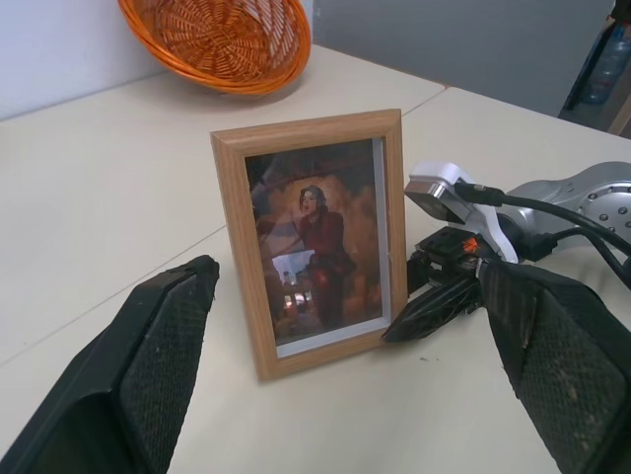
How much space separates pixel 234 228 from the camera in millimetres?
212

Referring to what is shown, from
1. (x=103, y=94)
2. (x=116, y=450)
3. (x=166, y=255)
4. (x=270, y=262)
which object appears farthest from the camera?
(x=103, y=94)

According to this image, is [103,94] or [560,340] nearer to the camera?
[560,340]

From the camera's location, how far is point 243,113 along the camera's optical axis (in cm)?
53.1

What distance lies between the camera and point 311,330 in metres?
0.251

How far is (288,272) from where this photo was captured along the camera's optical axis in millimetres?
234

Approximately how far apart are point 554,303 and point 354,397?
0.640ft

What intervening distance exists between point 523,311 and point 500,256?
0.196 m

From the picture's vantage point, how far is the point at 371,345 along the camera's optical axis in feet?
0.856

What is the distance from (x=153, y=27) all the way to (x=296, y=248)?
0.469m

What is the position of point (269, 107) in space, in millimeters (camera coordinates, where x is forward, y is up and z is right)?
(546, 184, -70)

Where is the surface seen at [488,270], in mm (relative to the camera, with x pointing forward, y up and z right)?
(99, -8, 43)

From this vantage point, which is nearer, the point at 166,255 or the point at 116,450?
the point at 116,450

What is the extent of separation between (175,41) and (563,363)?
2.042 ft

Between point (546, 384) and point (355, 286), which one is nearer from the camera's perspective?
point (546, 384)

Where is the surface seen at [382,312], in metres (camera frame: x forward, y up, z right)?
(0.265, -0.051, 0.043)

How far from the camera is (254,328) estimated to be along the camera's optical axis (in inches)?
9.15

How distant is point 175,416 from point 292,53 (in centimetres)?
60.7

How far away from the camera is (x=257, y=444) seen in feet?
0.732

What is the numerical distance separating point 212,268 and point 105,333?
0.127 ft

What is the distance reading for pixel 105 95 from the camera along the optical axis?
56.4 cm

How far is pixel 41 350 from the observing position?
26.6cm

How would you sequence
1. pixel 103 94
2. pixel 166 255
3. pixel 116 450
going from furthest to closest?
pixel 103 94
pixel 166 255
pixel 116 450
